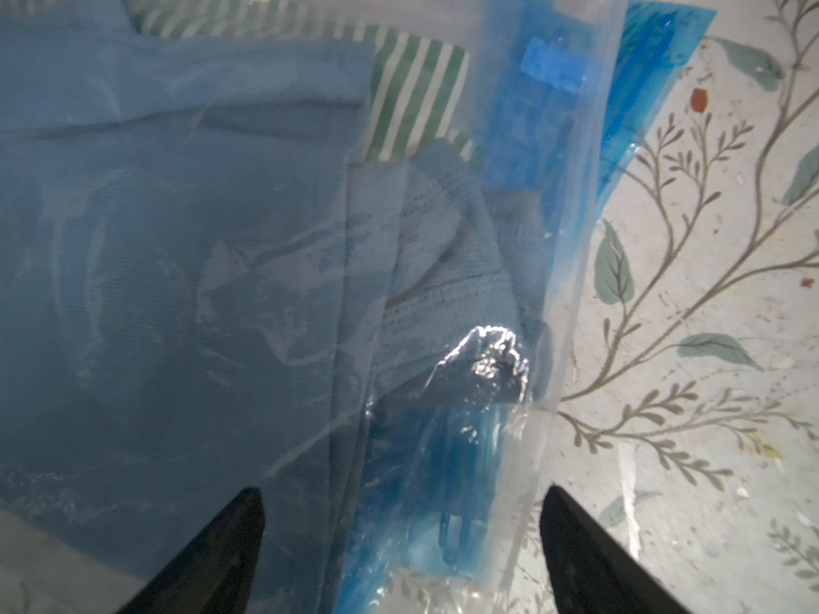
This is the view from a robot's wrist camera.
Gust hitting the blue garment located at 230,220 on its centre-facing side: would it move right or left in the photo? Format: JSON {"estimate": "left"}
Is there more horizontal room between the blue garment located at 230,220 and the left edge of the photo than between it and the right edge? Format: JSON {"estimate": "no"}
